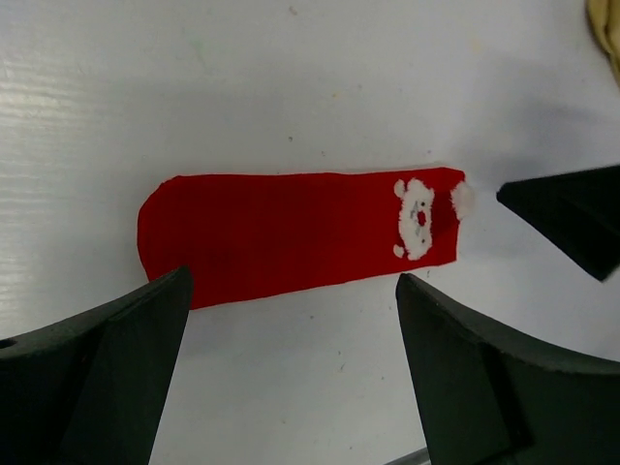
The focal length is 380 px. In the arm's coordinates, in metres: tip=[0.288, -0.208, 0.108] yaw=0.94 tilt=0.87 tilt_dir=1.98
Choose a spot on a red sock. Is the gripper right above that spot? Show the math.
Red sock: pixel (253, 236)
Spot straight below the gripper: (220, 243)
Gap right in the picture ≈ 0.021 m
Gap up in the picture ≈ 0.003 m
Picture right, in the arm's axes = (cos(yaw), sin(yaw)) = (cos(0.94), sin(0.94)) = (0.590, 0.808)
Picture up, in the arm's axes = (-sin(yaw), cos(yaw)) = (-0.808, 0.590)
Move = gap right · picture right + gap up · picture up = 0.021 · (0.590, 0.808) + 0.003 · (-0.808, 0.590) = (0.010, 0.019) m
New position = tip + move = (0.288, -0.208) + (0.010, 0.019) = (0.298, -0.189) m
Distance to move = √(0.010² + 0.019²) = 0.021 m
Lined up (within 0.02 m)? 0.021 ≥ 0.02, so no
